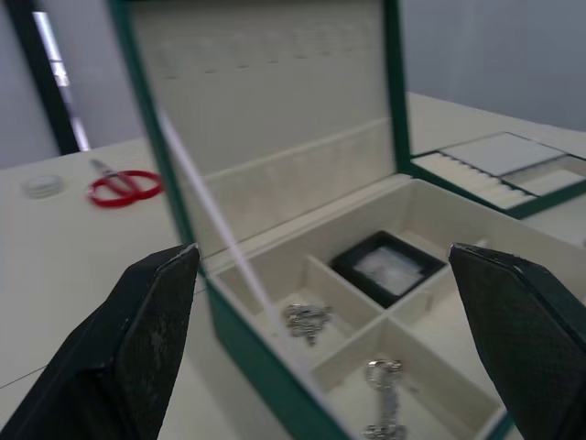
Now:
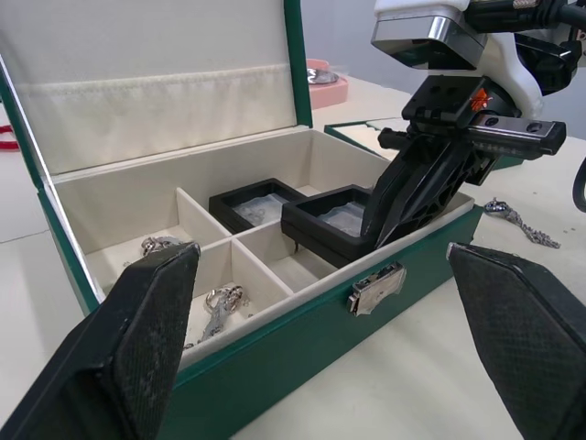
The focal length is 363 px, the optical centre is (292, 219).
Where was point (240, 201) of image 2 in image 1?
[357, 257]
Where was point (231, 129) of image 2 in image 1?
[342, 188]
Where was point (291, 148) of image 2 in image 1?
[397, 200]
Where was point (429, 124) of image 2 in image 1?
out of view
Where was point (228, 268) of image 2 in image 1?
[381, 341]
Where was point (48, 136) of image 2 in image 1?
[203, 222]
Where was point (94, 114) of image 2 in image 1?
[237, 195]
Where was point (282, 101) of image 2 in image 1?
[384, 154]
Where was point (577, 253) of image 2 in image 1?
out of view
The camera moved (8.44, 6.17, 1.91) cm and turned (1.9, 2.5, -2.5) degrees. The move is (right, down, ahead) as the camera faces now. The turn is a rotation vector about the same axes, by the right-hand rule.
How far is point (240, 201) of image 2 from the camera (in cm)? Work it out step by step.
In image 1: (357, 257)
Lens distortion: small
Corrected for the turn = (357, 257) rotated by (-1.9, -2.5, 2.5) degrees = (339, 271)
Parallax in x = 339 − 240 = 99 px
Pixels from centre = 339 − 292 = 47 px
Depth = (focal length × move right − pixels from centre × move ahead) / parallax = (363 × 8.44 − 47 × 1.91) / 99 = (3063.72 − 89.77) / 99 = 2973.95 / 99 = 30.0 cm
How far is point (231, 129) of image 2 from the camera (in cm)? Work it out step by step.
In image 1: (342, 188)
Lens distortion: small
Corrected for the turn = (342, 188) rotated by (-1.9, -2.5, 2.5) degrees = (327, 202)
Parallax in x = 327 − 231 = 96 px
Pixels from centre = 327 − 292 = 35 px
Depth = (focal length × move right − pixels from centre × move ahead) / parallax = (363 × 8.44 − 35 × 1.91) / 96 = (3063.72 − 66.85) / 96 = 2996.87 / 96 = 31.2 cm
